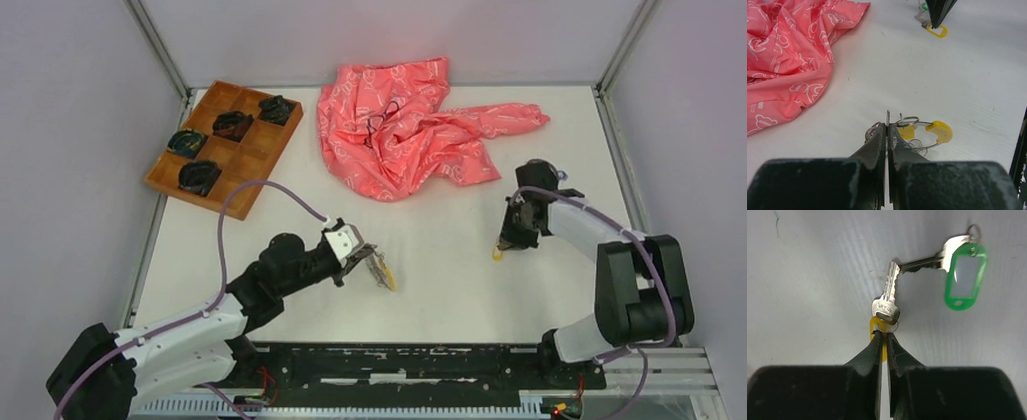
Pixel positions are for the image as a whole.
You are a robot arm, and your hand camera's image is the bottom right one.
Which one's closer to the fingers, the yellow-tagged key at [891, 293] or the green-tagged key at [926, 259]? yellow-tagged key
